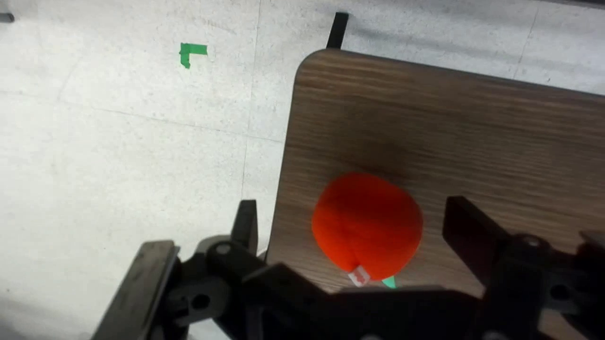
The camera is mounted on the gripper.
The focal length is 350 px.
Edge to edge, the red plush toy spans 5.0 cm.
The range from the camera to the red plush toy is 15.2 cm.
